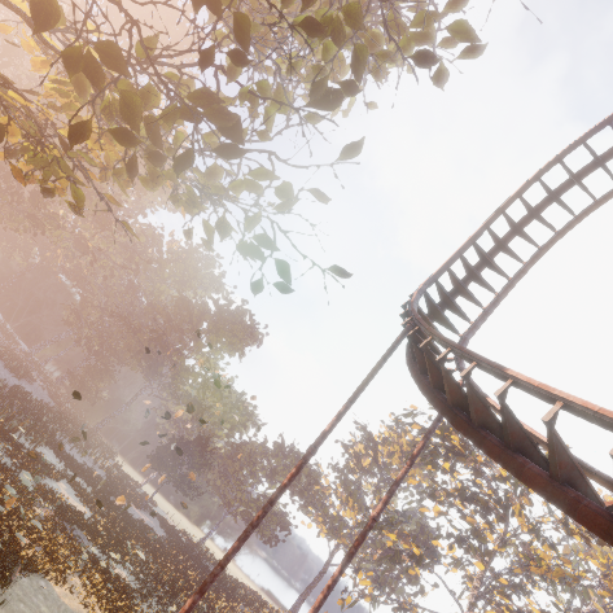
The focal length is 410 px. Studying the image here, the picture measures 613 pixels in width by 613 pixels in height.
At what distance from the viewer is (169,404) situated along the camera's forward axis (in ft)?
202

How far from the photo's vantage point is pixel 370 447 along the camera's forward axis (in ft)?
207

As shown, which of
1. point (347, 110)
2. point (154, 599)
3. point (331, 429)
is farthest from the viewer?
point (154, 599)

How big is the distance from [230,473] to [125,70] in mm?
60558

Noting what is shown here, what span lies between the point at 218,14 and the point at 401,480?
30.1ft

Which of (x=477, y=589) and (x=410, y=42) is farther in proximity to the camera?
(x=477, y=589)

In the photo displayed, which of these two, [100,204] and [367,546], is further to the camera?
[367,546]

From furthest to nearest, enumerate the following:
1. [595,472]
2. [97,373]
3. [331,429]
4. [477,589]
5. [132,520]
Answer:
[97,373]
[477,589]
[132,520]
[331,429]
[595,472]

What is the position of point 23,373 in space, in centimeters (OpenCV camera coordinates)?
(-3361, 803, 4929)

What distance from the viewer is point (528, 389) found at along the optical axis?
6225mm

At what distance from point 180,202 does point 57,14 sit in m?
5.97

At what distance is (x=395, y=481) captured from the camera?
30.7ft

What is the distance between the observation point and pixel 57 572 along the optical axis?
1605 centimetres

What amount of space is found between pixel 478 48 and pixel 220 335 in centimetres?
5273

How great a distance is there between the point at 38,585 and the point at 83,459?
28015 mm

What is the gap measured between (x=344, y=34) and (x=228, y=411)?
61638 mm

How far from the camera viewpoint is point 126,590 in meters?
19.4

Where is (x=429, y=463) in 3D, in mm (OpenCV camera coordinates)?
(9792, 12515, 33030)

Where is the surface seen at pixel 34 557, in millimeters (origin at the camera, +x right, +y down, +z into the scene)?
(-9526, 8797, 14491)

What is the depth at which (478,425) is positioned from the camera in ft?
24.7

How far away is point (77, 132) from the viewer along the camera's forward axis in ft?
20.0

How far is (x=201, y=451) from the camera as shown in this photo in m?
45.8
